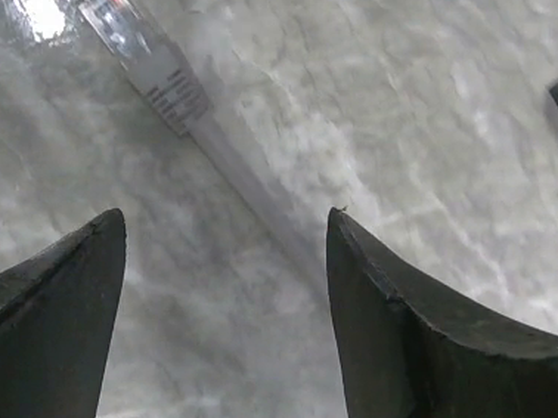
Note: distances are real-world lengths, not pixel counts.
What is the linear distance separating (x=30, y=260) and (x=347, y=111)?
0.312 ft

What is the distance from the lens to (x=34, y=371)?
8.7 centimetres

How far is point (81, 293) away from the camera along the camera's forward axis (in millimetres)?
109

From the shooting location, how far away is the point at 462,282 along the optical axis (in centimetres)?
18.9

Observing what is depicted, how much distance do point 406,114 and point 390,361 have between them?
0.098 meters

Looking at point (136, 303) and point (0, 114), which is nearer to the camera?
point (0, 114)

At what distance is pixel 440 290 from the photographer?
0.096m

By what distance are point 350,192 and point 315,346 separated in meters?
0.052

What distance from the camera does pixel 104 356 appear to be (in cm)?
12.9

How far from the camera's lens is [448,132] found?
170mm

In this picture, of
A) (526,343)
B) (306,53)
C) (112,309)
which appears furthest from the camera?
(306,53)

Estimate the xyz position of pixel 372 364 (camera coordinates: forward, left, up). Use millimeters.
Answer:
(96, -15, -24)

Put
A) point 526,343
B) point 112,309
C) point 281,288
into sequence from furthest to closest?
1. point 281,288
2. point 112,309
3. point 526,343

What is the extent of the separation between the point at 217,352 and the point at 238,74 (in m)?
0.087

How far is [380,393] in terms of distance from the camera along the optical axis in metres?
0.092

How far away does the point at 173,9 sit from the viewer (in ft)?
0.485

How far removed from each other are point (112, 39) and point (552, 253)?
0.487 feet

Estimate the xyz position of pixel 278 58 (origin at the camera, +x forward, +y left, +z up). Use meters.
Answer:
(0.156, 0.000, 0.041)

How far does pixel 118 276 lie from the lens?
0.463 ft

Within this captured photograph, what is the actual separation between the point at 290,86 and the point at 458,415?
0.372 feet

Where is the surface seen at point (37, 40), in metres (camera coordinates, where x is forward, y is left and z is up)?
(0.146, 0.064, 0.044)

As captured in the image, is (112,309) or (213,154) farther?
(213,154)

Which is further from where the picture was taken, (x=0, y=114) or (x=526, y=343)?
(x=0, y=114)
